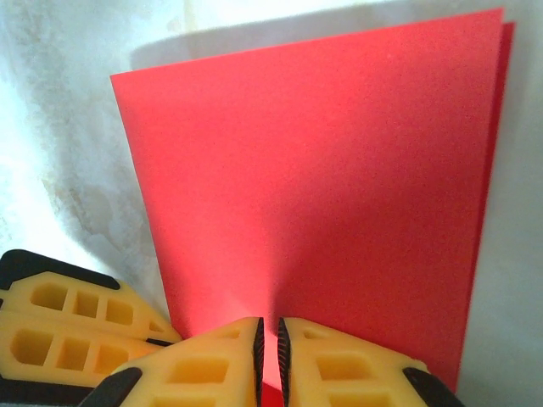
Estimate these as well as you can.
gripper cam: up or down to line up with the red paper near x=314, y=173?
Up
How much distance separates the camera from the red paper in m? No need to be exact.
0.07 meters
